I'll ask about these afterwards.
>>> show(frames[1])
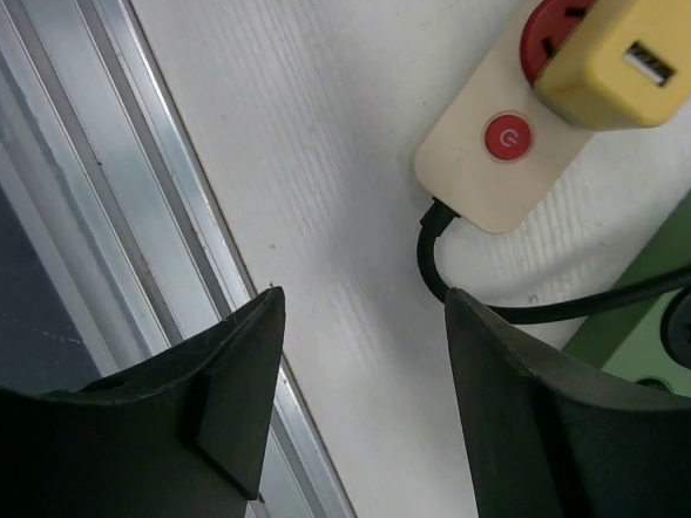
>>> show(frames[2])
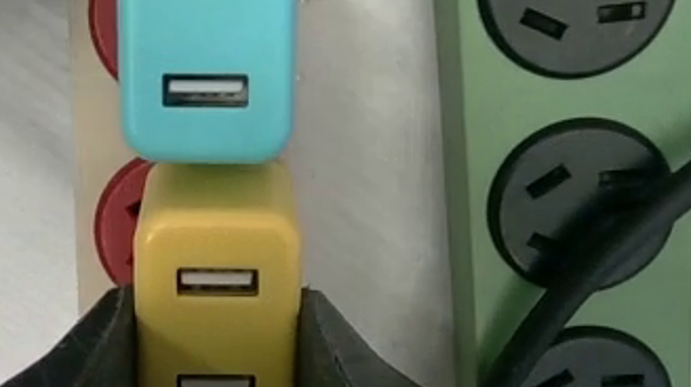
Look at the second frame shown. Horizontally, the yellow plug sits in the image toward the left.
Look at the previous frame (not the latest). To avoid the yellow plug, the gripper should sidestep left.
